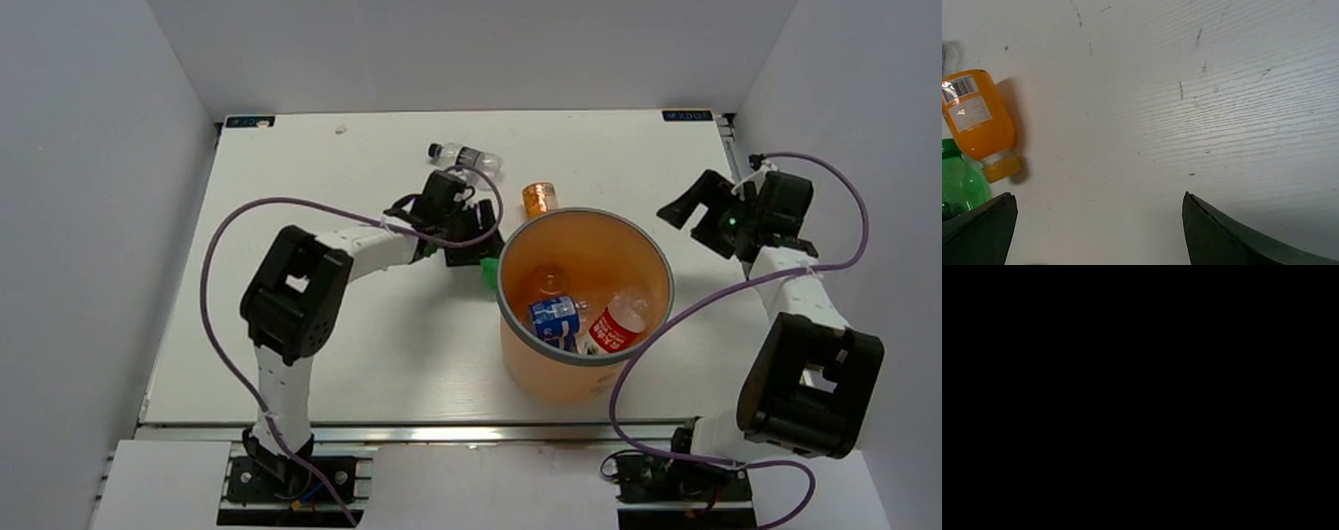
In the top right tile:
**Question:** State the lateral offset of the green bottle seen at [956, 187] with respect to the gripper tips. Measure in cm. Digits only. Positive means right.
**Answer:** -17.0

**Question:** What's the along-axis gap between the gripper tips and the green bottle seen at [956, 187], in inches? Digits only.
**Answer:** 4.6

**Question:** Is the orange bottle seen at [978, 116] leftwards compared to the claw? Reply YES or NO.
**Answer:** YES

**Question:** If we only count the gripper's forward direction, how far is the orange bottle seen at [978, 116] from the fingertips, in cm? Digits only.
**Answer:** 15.9

